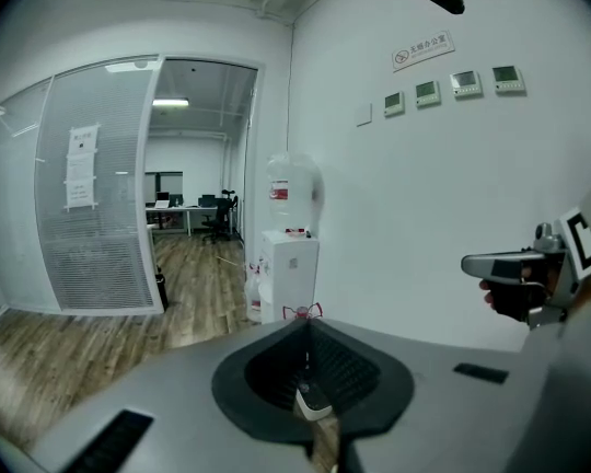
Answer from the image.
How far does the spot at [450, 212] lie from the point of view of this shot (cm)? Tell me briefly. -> The spot at [450, 212] sits 35.9 cm from the camera.
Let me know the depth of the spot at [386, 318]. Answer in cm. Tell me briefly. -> The camera sees the spot at [386, 318] at a depth of 55.9 cm.
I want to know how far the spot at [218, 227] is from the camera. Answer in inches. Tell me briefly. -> The camera sees the spot at [218, 227] at a depth of 138.1 in.
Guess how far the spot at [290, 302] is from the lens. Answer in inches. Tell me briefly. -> Relative to the camera, the spot at [290, 302] sits at a depth of 37.9 in.
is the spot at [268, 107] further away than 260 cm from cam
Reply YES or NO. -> NO.
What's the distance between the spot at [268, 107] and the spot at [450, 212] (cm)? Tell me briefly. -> The distance of the spot at [268, 107] from the spot at [450, 212] is about 156.4 cm.
